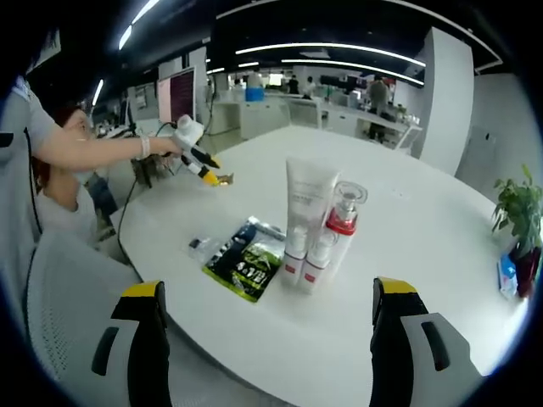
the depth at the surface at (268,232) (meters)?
0.357 m
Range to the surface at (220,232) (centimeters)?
36.1 cm
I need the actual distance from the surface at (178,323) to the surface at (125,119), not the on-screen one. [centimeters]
144.6 cm
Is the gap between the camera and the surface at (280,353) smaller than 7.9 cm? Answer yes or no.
no
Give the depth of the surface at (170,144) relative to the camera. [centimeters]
39.0 cm
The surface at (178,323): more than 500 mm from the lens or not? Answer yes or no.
no
